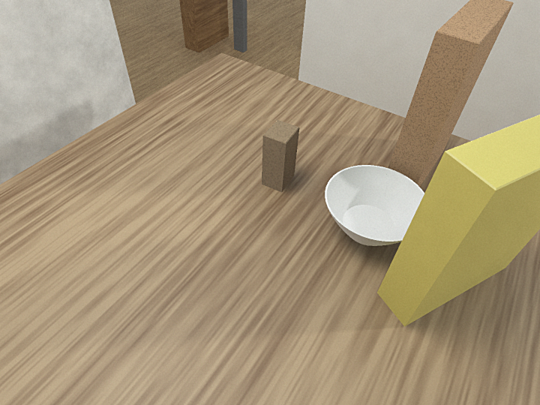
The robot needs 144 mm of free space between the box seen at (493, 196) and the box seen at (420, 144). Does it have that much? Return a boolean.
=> False
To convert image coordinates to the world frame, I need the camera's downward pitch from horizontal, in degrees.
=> Roughly 47 degrees
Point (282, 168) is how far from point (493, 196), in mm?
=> Roughly 213 mm
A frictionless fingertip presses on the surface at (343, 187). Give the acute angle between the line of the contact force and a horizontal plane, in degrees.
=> Roughly 32 degrees
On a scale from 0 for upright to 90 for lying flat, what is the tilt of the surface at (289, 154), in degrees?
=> Roughly 0 degrees
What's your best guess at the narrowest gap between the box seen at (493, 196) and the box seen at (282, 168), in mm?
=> Roughly 143 mm
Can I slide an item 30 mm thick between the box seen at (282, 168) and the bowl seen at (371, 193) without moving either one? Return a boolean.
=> True
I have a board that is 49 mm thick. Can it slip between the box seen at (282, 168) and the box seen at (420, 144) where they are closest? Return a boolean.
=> True
